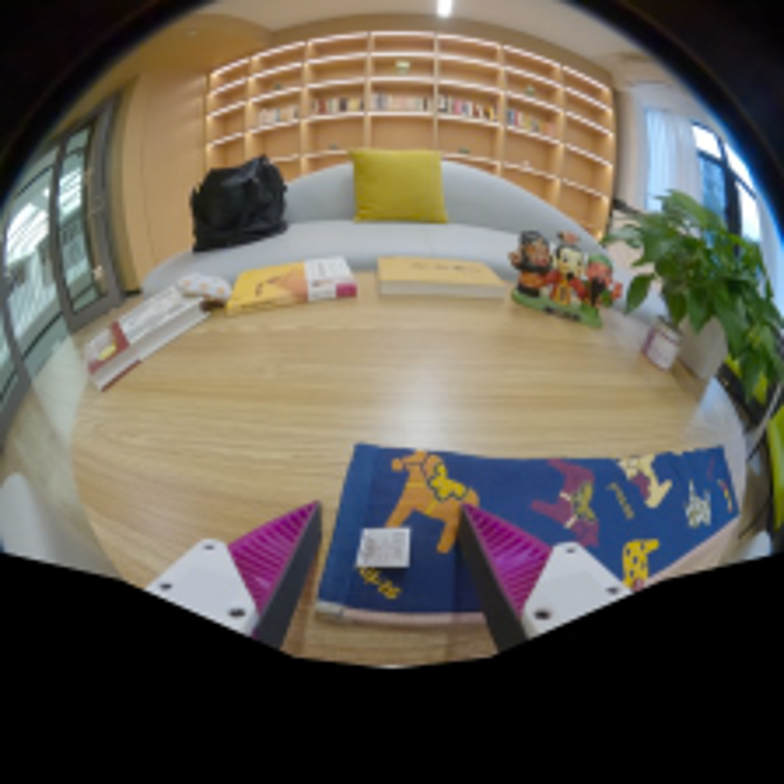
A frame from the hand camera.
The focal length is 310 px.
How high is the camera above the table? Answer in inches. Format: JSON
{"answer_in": 7.7}
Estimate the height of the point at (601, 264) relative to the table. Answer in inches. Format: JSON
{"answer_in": 4.1}
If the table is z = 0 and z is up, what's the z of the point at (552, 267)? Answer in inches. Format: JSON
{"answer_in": 2.7}
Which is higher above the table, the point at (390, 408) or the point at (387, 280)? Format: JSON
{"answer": "point at (387, 280)"}
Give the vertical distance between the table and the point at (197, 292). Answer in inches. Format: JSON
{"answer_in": 1.7}
